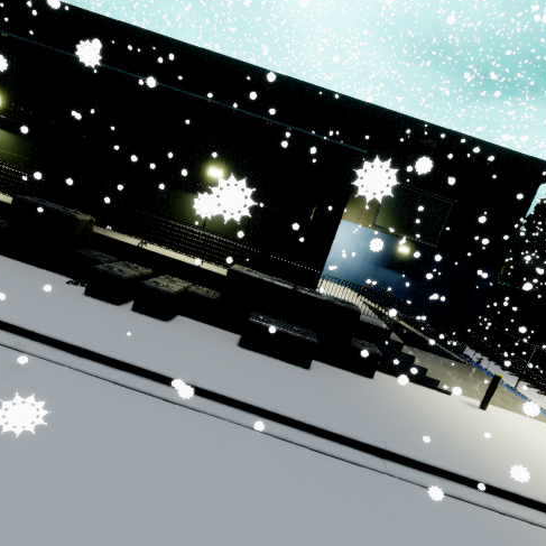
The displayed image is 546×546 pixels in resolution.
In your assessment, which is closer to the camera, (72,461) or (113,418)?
(72,461)

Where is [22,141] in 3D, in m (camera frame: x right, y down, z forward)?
(-8.83, -4.56, 13.10)

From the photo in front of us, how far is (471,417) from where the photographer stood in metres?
9.71

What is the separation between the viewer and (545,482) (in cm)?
716

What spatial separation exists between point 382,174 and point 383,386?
976 cm

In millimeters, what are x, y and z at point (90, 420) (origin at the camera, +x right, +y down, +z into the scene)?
(-2672, 2174, 5040)

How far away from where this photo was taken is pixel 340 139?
19803 millimetres

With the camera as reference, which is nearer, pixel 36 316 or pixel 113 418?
pixel 113 418

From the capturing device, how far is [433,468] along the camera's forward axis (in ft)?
21.0

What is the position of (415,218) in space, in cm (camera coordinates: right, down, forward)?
(796, -298, 2052)

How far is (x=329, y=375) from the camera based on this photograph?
942 cm

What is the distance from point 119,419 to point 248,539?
2.64m

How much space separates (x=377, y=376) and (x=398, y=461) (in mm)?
4347

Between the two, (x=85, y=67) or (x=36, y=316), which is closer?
(x=36, y=316)

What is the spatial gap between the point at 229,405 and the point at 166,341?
8.11 ft

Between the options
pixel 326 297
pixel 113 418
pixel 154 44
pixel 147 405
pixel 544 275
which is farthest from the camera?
pixel 544 275

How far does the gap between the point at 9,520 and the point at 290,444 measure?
4.08 meters

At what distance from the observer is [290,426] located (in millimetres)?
6501

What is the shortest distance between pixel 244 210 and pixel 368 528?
5156 millimetres

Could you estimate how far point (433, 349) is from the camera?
57.5ft

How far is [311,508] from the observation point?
4.68 metres

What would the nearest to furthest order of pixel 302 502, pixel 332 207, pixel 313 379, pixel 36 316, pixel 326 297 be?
pixel 302 502 < pixel 36 316 < pixel 313 379 < pixel 326 297 < pixel 332 207

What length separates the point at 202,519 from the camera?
3.94 meters
